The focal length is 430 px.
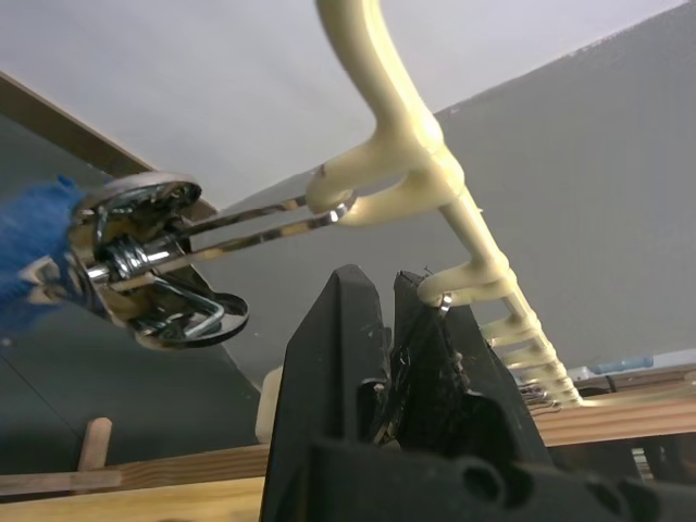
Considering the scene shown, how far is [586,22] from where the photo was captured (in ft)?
1.961

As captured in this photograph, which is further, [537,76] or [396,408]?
[537,76]

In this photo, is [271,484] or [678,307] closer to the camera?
[271,484]

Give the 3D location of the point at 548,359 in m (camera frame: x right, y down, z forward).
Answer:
(0.056, 0.028, 0.121)

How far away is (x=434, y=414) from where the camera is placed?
0.068m

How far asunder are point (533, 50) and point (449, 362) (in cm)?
70.5

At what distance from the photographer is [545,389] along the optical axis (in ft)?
0.486

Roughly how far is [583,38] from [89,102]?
0.832 metres

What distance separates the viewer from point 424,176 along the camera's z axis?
69 millimetres

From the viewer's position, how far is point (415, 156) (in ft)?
0.218

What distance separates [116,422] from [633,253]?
0.889 metres

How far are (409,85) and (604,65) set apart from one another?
2.125 ft

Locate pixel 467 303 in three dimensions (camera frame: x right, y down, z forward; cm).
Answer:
(2.2, 0.8, 8.1)

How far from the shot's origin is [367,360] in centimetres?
6.8

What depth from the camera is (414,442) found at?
70 mm

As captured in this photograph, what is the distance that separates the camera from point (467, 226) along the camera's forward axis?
2.91 inches

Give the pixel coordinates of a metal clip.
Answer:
(152, 294)
